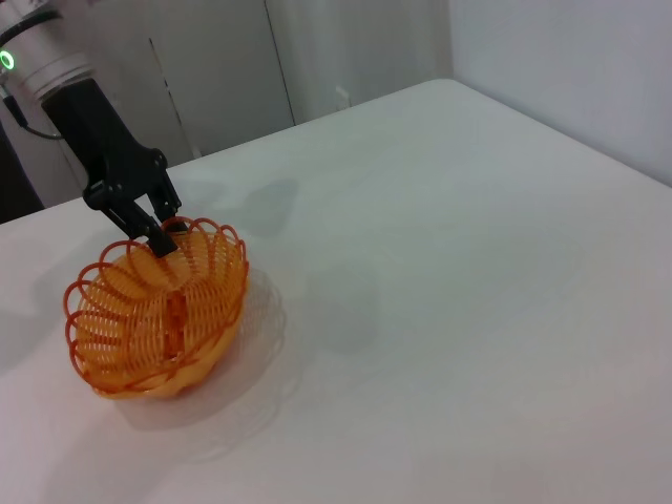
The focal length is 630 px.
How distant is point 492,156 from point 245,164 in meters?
0.276

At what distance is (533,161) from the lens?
64.0cm

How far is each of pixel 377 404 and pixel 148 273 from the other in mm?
206

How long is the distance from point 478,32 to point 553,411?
0.491 meters

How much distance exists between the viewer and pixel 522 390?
1.353 ft

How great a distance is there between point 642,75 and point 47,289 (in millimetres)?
553

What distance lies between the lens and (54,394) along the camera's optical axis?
472 mm

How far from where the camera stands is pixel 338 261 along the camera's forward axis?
55.2 centimetres

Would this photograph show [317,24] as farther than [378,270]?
Yes

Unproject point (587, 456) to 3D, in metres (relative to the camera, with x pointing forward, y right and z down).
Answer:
(0.368, 0.140, 0.116)

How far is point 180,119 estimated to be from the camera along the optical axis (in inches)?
66.84

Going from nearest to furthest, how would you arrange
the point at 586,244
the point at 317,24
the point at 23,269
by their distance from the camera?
the point at 586,244, the point at 23,269, the point at 317,24

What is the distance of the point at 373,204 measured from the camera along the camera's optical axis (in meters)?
0.620

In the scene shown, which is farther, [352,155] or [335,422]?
[352,155]

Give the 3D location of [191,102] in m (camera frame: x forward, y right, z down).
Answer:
(1.691, -0.401, -0.402)

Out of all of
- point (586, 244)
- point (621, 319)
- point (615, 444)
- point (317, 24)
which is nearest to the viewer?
point (615, 444)

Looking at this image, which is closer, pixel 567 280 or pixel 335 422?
pixel 335 422

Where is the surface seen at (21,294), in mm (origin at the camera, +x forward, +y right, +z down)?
(582, -291, 37)

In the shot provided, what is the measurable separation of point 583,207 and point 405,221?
0.156 meters

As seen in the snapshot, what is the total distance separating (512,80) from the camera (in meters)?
0.713

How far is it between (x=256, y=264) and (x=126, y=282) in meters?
0.119

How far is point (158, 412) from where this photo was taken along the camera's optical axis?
0.442 m

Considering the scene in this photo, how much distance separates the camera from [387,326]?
1.569 ft
